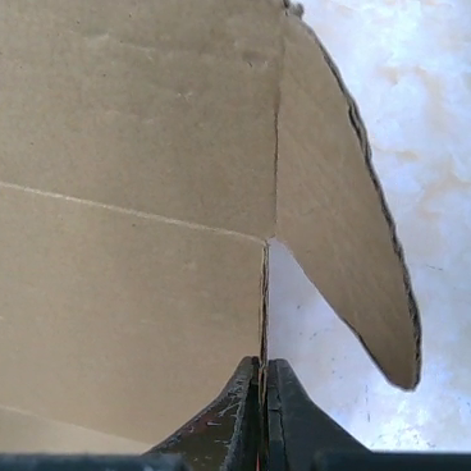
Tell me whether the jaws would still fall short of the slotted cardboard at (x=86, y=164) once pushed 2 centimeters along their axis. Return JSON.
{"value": true}
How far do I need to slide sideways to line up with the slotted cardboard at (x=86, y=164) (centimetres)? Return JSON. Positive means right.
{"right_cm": -5.0}
